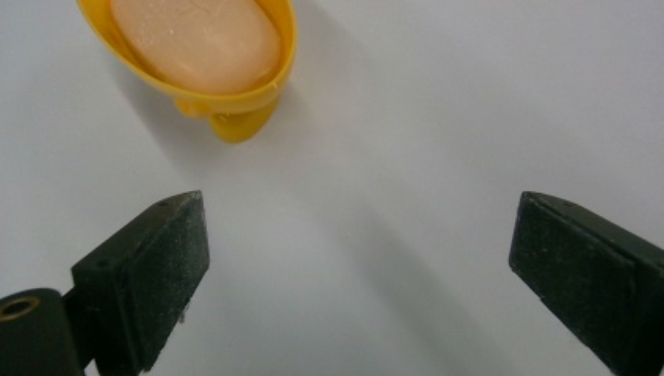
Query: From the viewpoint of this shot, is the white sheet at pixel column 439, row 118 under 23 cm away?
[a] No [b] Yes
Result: [b] Yes
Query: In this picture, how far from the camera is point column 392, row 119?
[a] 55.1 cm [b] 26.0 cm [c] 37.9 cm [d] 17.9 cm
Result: [d] 17.9 cm
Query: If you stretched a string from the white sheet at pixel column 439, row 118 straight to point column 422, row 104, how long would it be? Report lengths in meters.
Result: 0.012 m
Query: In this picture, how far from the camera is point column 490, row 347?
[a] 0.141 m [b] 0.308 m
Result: [a] 0.141 m
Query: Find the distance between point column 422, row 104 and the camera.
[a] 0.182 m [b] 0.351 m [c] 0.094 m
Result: [a] 0.182 m
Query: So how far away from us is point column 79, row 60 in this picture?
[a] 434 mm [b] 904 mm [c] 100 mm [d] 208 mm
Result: [d] 208 mm
